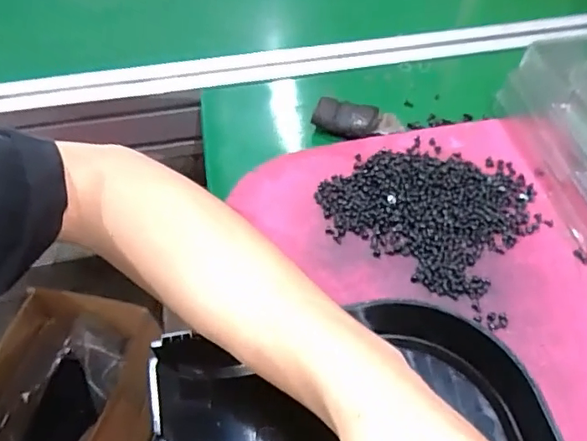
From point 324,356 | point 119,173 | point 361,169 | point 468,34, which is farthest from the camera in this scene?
point 468,34

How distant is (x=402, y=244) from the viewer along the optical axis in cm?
36.4

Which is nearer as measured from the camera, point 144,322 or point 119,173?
point 119,173

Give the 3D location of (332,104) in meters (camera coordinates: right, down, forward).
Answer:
(0.032, -0.094, 0.439)

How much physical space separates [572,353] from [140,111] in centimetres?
40.8

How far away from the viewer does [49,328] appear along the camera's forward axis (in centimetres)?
104.8

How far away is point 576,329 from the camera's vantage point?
0.32 m

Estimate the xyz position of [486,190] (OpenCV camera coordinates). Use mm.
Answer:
(139, -21, 383)

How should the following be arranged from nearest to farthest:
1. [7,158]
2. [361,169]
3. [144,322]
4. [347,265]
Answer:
[7,158] < [347,265] < [361,169] < [144,322]

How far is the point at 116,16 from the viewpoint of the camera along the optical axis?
48.95 inches

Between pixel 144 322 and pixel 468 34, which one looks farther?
pixel 144 322

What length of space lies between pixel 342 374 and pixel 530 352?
15.0cm

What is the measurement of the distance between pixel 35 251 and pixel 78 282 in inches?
33.47

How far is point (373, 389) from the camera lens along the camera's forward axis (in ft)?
0.72

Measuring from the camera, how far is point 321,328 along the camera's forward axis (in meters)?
0.24

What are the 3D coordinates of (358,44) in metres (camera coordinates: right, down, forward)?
(0.063, -0.169, 0.519)

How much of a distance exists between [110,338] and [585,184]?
95.2 centimetres

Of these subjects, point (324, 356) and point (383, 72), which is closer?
point (324, 356)

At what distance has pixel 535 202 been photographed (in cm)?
38.3

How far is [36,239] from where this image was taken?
0.975 feet

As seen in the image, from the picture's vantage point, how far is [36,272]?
1.11m

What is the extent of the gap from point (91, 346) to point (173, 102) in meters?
0.64

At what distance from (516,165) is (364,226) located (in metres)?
0.13
